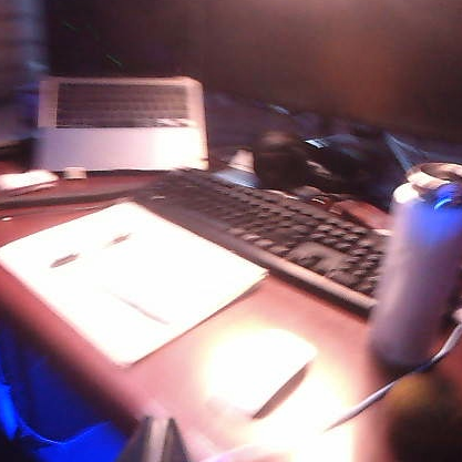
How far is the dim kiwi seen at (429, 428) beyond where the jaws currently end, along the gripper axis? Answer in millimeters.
I'd say 212 mm.
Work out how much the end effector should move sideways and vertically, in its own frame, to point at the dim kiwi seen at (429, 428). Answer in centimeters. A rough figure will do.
Move 18 cm to the right and 26 cm down.
